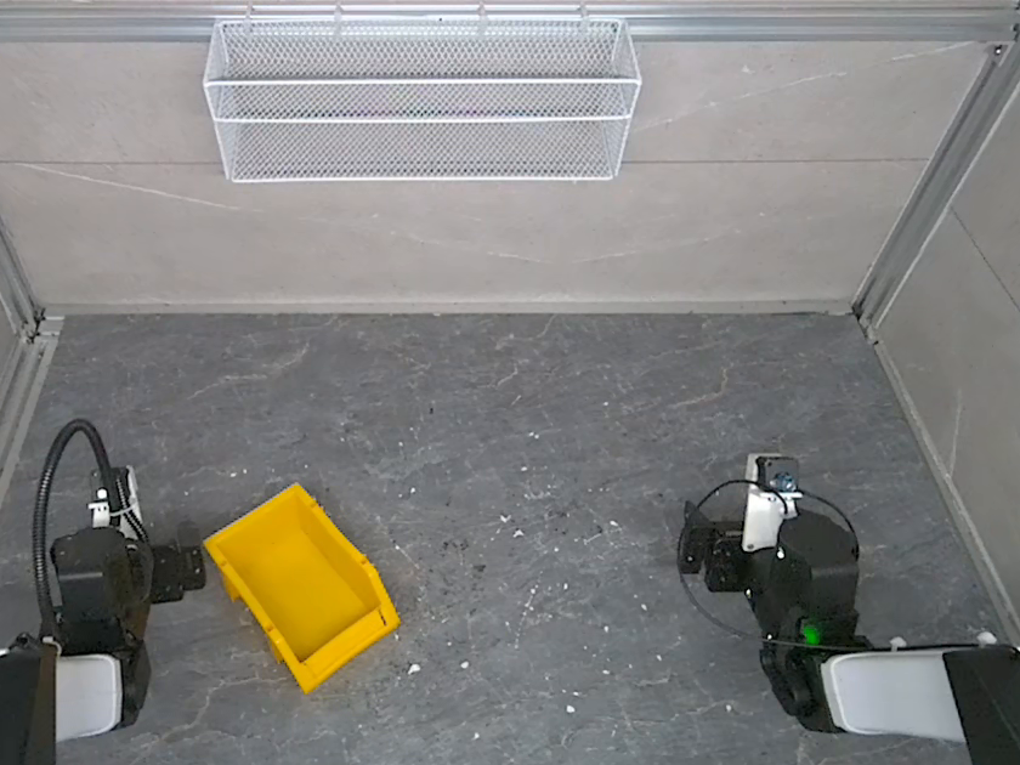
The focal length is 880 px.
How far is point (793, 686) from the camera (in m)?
0.70
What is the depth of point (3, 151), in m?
1.08
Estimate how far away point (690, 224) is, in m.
1.17
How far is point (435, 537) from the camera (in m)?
1.00
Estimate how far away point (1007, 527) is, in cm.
103.0
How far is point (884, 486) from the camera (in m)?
1.06
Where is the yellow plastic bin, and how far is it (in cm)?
(328, 604), 95.9 cm
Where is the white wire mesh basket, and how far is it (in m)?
(318, 109), 0.905 m
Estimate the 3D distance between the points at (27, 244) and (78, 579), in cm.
64.0
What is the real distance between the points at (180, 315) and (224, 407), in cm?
19.0
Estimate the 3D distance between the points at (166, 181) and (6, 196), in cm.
21.3
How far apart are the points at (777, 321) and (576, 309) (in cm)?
28.0
